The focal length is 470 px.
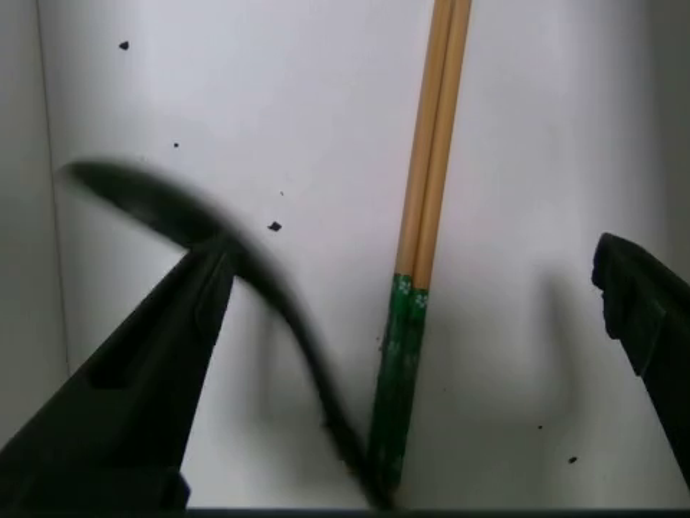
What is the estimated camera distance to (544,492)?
0.558ft

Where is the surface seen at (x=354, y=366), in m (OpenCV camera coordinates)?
(0.003, 0.039, 0.171)

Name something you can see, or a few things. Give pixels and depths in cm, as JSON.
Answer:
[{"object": "black long-handled spoon", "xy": [273, 301], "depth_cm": 17.1}]

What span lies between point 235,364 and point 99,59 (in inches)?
4.65

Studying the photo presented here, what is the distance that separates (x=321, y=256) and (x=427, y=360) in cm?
5.5

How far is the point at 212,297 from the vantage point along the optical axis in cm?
10.7

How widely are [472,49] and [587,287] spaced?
100mm

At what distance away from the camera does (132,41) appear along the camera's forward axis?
0.172 metres

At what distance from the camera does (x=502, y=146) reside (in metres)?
0.172

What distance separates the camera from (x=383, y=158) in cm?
17.1

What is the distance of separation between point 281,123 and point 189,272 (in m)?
0.084

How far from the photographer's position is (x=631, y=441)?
0.171 metres

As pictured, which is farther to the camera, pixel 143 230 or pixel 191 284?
pixel 143 230

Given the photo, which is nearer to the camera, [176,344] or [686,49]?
[176,344]

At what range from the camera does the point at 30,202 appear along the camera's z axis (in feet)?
0.529

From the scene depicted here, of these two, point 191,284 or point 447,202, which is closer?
point 191,284

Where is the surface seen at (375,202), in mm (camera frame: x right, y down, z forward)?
(11, -21, 171)

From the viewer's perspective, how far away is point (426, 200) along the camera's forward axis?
6.71 inches
